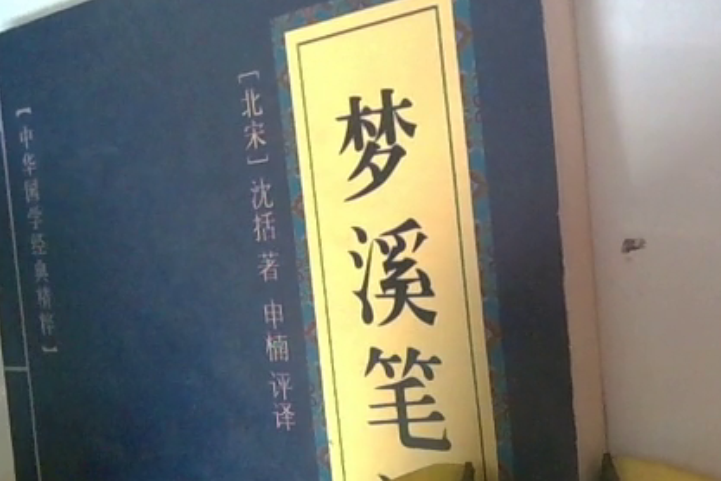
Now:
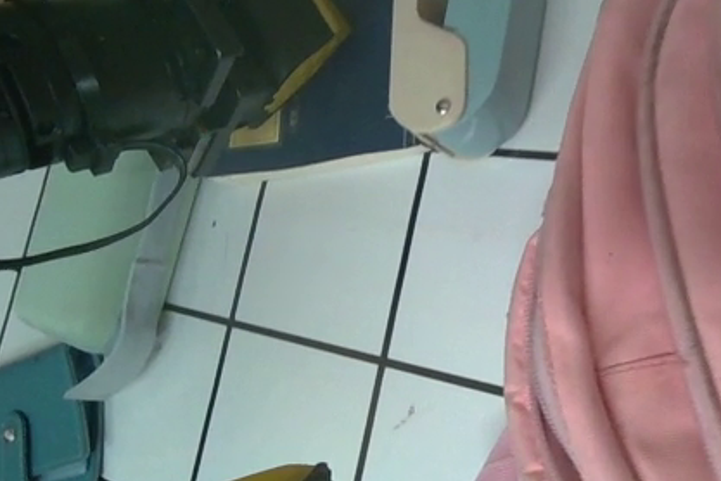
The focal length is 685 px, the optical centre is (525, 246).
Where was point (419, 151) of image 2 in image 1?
out of view
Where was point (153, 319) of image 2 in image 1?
out of view
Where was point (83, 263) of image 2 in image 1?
out of view
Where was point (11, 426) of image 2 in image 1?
out of view
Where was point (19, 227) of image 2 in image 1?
out of view
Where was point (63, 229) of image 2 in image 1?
out of view
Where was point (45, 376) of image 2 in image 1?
out of view
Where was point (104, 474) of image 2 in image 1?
out of view
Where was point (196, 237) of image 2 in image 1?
out of view
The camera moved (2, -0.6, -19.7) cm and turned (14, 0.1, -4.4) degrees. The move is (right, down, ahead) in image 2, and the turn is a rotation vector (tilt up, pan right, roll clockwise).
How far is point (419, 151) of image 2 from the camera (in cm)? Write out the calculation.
Same point in image 1: out of view, so can't triangulate
Estimated depth ≈ 31.6 cm
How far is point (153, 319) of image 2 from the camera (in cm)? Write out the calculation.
Same point in image 1: out of view, so can't triangulate
Estimated depth ≈ 36.1 cm
